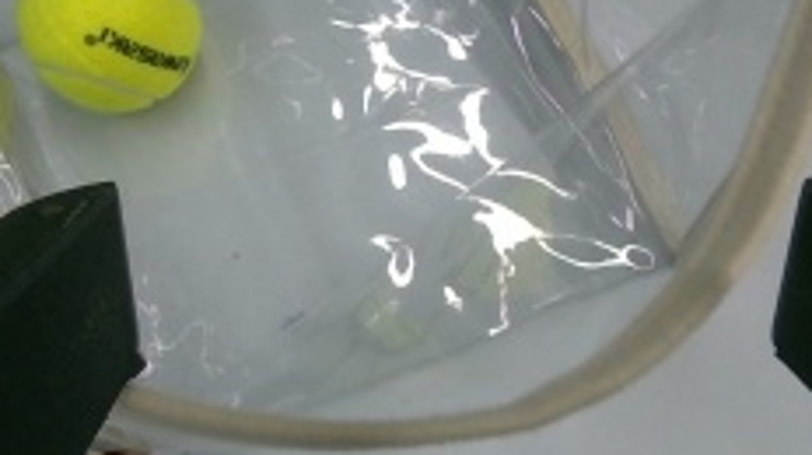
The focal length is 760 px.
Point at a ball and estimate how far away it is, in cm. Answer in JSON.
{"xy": [110, 22], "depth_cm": 28.1}
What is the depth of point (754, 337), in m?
0.30
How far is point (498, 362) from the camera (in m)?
0.30
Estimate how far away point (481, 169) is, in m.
0.32
